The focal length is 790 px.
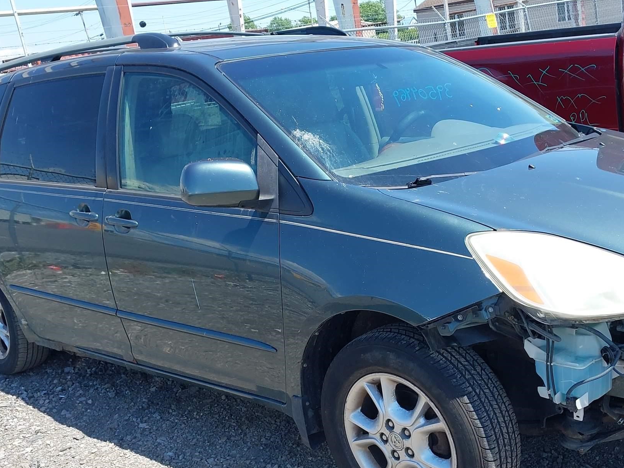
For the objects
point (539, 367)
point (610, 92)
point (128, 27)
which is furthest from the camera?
point (128, 27)

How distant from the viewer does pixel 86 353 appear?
4416mm

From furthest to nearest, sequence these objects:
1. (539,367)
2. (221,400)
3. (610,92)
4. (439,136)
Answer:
1. (610,92)
2. (221,400)
3. (439,136)
4. (539,367)

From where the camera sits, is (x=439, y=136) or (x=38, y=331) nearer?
(x=439, y=136)

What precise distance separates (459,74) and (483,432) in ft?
7.14

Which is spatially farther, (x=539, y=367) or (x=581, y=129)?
(x=581, y=129)

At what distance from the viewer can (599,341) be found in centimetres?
251

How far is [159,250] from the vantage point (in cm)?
362

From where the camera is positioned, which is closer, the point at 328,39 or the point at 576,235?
the point at 576,235

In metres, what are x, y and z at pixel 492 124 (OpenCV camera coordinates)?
(0.87, -0.52, 3.77)

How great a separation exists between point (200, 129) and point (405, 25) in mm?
13840

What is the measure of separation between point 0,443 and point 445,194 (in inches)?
114

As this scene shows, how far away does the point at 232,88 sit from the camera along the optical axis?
3.44 metres

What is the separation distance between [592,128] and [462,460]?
221cm

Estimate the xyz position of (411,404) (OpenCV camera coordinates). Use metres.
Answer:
(0.38, 0.65, 2.97)

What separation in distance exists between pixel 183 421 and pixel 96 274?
91 cm

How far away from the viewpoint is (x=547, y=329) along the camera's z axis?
2518 mm

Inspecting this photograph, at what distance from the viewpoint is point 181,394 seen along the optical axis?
14.9 ft

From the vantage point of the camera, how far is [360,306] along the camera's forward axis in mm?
2854

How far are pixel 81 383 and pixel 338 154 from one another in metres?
2.63

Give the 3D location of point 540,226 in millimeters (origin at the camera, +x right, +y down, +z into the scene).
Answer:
(794, -25, 2708)

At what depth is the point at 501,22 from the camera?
71.7 feet

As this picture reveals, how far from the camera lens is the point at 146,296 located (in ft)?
12.4
